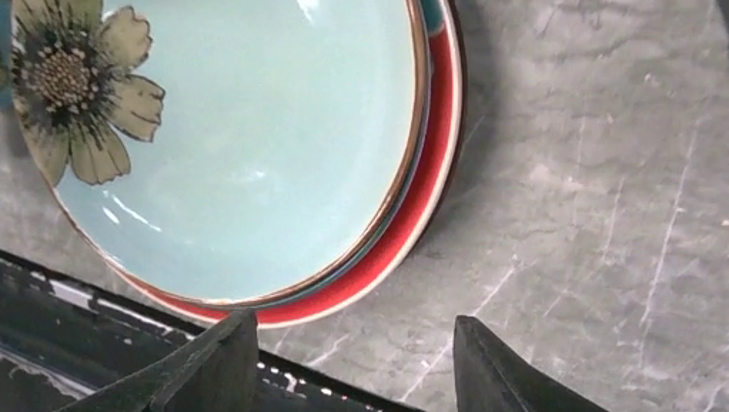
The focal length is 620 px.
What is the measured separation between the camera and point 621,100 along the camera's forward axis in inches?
10.01

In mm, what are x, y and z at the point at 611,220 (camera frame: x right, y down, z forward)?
(106, 6, 263)

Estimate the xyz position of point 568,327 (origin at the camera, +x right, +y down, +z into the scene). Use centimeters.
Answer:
(9.3, 5.5, 27.6)

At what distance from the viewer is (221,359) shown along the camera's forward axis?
4.43 inches

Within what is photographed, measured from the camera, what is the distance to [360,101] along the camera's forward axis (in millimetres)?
249

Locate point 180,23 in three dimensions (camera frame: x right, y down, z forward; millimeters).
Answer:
(-81, -79, 278)

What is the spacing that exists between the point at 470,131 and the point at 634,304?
0.104m

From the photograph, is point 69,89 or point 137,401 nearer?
point 137,401

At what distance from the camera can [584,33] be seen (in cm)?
25.6

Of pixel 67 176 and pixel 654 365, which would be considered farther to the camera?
pixel 67 176

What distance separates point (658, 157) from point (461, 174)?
8.2cm

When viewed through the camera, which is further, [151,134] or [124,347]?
[124,347]

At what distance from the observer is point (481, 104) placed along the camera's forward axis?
0.275 m

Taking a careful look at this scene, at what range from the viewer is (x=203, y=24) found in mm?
275

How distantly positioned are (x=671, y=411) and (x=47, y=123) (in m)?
0.318

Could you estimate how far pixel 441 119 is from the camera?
24.0 centimetres

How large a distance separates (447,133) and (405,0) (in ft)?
0.167

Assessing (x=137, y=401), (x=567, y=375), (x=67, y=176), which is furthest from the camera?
(x=67, y=176)

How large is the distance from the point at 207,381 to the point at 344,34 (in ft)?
0.575

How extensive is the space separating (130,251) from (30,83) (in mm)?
92

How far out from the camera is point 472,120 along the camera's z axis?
27.7cm

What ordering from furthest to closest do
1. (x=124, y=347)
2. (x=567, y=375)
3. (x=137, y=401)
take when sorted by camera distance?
1. (x=124, y=347)
2. (x=567, y=375)
3. (x=137, y=401)

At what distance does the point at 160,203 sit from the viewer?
0.971 ft
